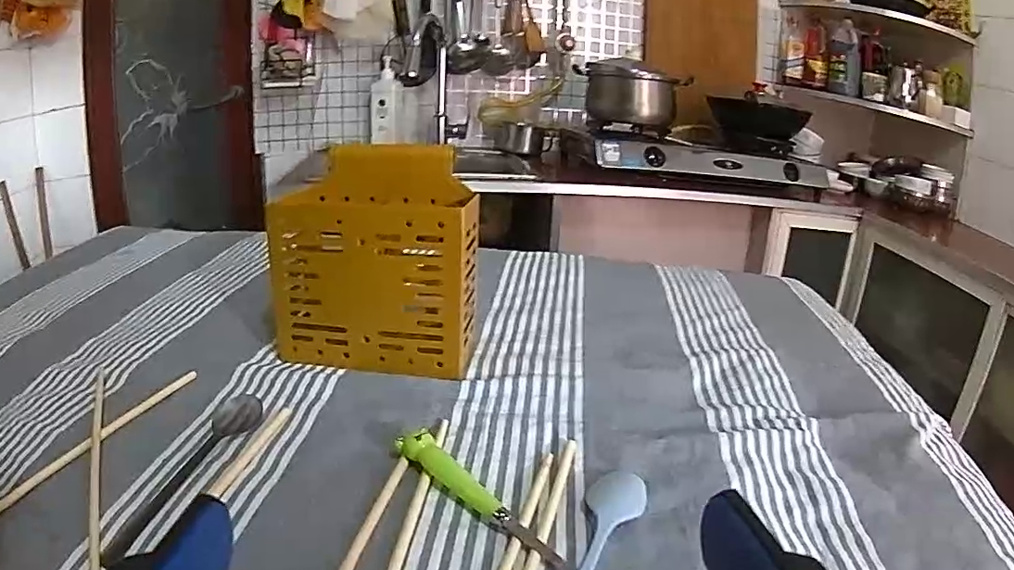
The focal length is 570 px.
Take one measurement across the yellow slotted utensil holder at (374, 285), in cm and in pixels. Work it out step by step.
True span ≈ 18.7 cm
Edges: (368, 372), (374, 142)
Span in the image = √((374 − 368)² + (372 − 142)²) = 230 px
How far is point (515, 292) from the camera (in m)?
0.582
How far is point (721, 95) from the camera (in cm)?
139.1
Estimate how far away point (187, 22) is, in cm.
146.8
